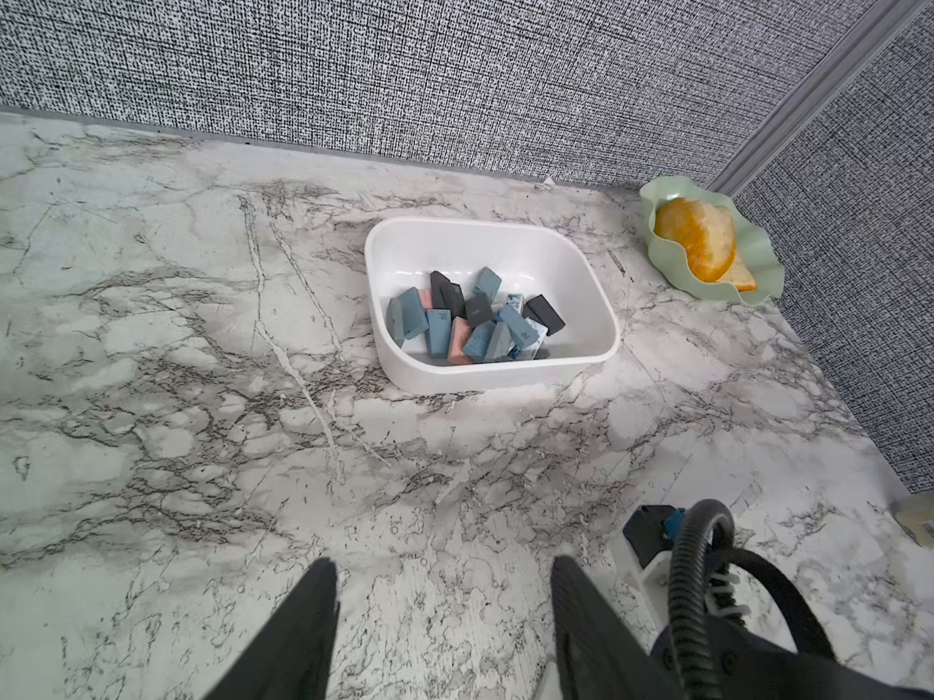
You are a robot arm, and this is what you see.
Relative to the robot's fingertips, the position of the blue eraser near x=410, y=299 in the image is higher.
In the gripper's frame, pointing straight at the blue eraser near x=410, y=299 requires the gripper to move down.
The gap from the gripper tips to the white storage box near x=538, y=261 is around 407 millimeters.
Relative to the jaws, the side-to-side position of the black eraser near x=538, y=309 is 113 millimeters to the right.
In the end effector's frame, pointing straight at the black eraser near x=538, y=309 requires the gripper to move down.
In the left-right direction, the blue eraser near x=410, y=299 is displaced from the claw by 25 millimeters to the left.
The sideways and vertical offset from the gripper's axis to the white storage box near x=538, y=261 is 116 millimeters to the right and 38 millimeters down.
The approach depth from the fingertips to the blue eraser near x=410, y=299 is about 300 millimeters.
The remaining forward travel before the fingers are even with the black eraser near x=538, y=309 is 354 millimeters.
